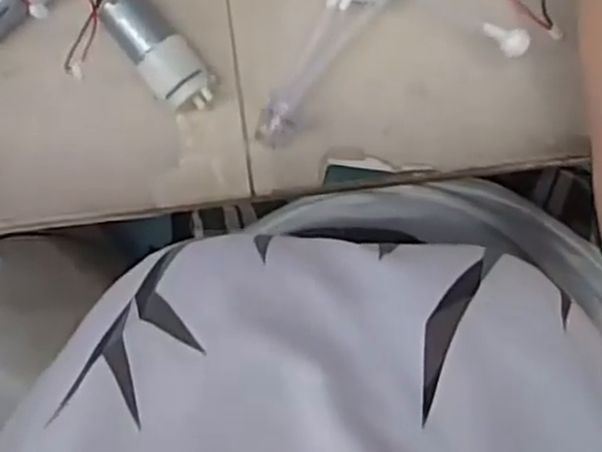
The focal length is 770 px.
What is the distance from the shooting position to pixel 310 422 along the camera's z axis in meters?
0.251

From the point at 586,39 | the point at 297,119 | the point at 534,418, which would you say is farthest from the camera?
the point at 297,119

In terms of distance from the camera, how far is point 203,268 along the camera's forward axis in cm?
29.8

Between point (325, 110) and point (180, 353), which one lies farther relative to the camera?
point (325, 110)

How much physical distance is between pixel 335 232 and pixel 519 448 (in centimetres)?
23.0

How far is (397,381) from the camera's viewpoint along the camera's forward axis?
26.1 cm

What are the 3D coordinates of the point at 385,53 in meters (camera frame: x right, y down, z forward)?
(0.041, -0.083, 0.363)

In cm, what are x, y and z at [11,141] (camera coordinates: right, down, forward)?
(-14.7, -4.3, 39.1)

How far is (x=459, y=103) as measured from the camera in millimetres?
366

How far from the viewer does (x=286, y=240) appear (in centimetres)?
31.4

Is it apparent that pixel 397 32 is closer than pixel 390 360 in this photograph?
No

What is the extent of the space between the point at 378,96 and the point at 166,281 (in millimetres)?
139

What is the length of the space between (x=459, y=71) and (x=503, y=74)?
0.021 m

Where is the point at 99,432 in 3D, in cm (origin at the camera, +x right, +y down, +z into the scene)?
(-6.4, 6.4, 25.2)

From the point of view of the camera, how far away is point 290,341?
0.882ft

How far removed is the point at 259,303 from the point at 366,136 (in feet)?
0.396

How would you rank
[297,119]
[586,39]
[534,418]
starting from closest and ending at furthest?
1. [534,418]
2. [586,39]
3. [297,119]

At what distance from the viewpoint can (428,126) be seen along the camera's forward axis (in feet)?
1.208

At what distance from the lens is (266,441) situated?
0.246 m

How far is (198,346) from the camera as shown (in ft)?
0.883

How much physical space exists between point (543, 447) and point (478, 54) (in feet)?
0.636

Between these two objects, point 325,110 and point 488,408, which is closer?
point 488,408

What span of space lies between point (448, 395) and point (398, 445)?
2.4 cm
